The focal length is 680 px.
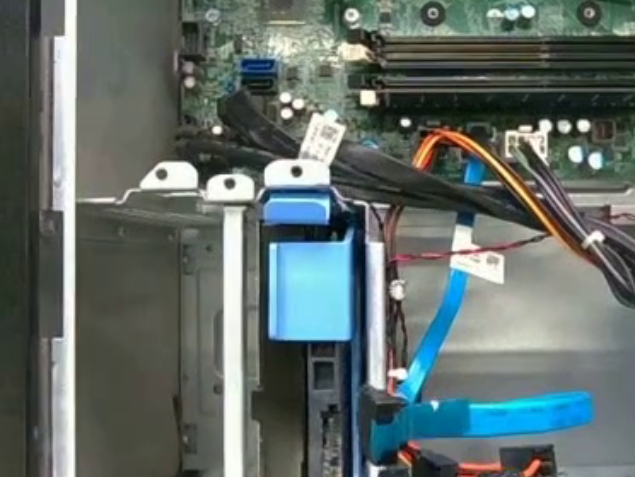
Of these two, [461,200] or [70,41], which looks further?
[461,200]

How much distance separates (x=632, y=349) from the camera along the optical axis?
0.319 metres

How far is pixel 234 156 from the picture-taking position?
0.276 meters

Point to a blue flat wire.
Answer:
[477, 418]

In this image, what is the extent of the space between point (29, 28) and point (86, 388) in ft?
0.382

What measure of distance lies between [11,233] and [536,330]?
24.2cm

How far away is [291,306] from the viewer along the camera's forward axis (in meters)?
0.182

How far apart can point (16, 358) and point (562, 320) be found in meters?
0.246

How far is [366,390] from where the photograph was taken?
152mm

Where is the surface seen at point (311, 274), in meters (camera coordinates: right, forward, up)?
(-0.001, 0.182, -0.010)

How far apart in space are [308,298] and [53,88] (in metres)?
0.084

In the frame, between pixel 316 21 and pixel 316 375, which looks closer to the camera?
pixel 316 375

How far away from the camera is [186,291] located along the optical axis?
34.4cm

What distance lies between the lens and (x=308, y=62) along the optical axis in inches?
12.81

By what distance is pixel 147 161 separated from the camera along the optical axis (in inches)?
10.97

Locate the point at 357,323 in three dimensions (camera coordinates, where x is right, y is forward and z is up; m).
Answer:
(0.011, 0.187, -0.023)

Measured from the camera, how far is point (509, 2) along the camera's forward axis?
0.316 metres

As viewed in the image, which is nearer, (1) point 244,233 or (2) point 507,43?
(1) point 244,233
